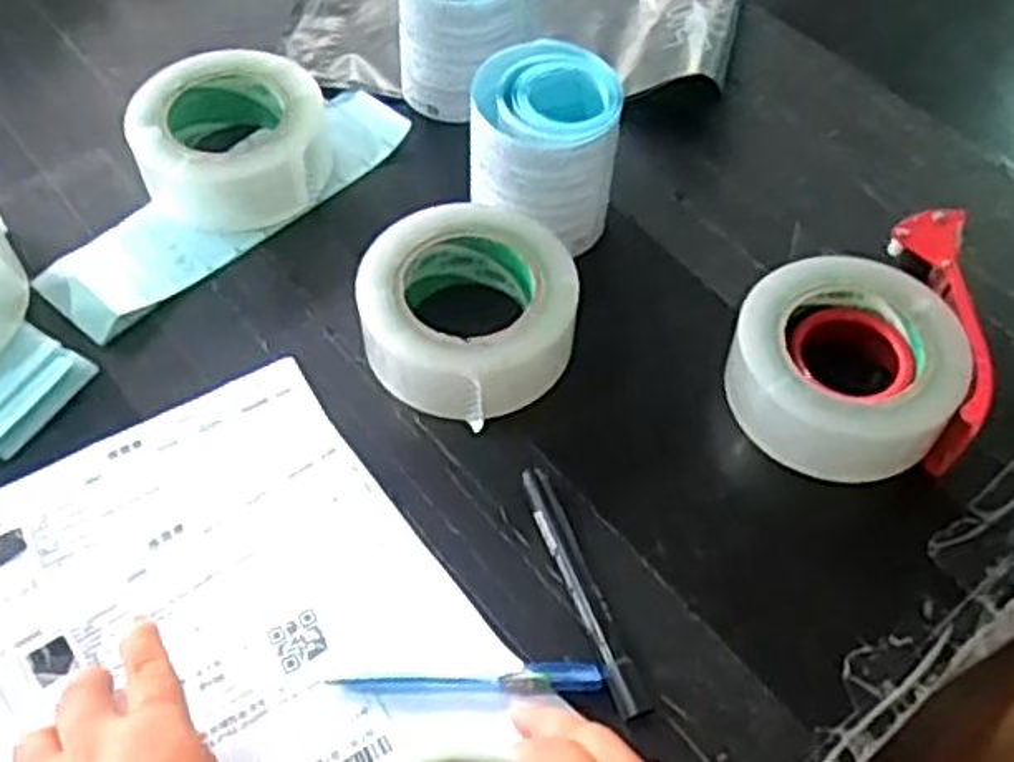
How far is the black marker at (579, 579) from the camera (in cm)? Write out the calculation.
Edge pixels: (530, 468), (639, 717)
True size across the view ~ 13.9 cm
Apparent size = sqrt((639 - 530)**2 + (717 - 468)**2) = 272 px
Focal length ~ 990 px
Depth = focal length * true size / apparent size = 990 * 13.9 / 272 = 50.6 cm
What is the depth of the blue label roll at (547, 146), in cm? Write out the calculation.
Edge pixels: (572, 43), (572, 255)
True size across the view ~ 13.2 cm
Apparent size = 255 - 43 = 212 px
Depth = focal length * true size / apparent size = 990 * 13.2 / 212 = 61.6 cm
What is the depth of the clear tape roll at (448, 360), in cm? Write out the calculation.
Edge pixels: (474, 203), (474, 432)
True size across the view ~ 13.4 cm
Apparent size = 432 - 203 = 229 px
Depth = focal length * true size / apparent size = 990 * 13.4 / 229 = 57.9 cm
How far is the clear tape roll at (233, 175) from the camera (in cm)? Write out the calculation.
Edge pixels: (126, 140), (331, 140)
True size across the view ~ 13.5 cm
Apparent size = 331 - 126 = 205 px
Depth = focal length * true size / apparent size = 990 * 13.5 / 205 = 65.2 cm
